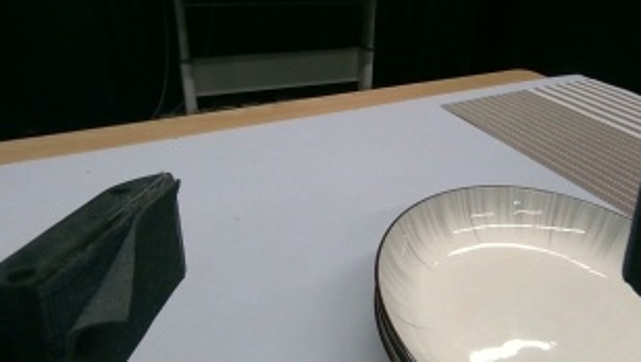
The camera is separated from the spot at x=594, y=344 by 9 inches.
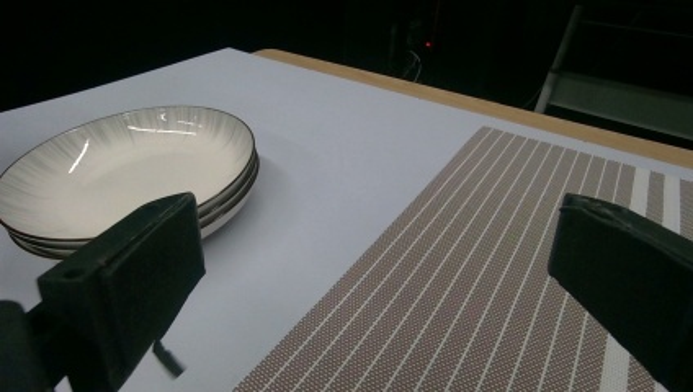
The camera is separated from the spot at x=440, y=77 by 73 inches.
